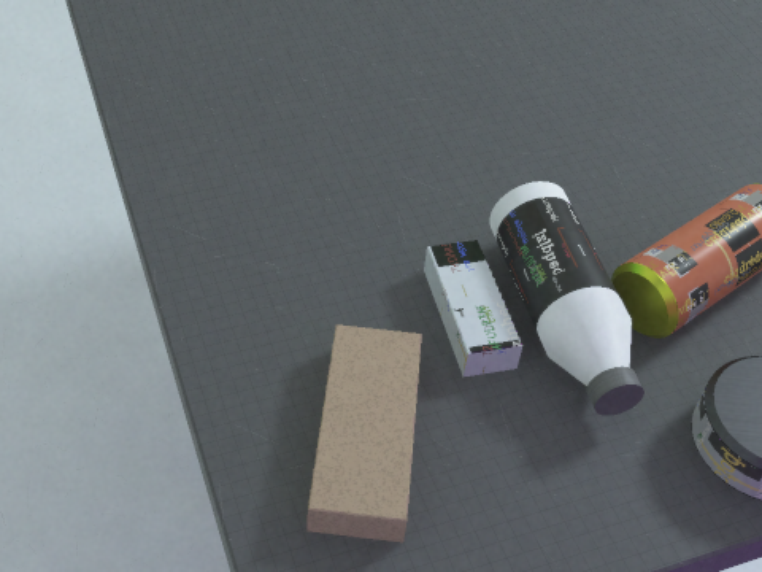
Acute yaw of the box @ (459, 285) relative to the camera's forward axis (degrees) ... 18
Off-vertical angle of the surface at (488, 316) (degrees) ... 90
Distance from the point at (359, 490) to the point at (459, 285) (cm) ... 16
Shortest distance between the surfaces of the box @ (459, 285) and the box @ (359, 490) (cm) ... 2
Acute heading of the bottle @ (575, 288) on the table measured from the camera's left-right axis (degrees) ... 76
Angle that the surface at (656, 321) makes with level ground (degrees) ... 90
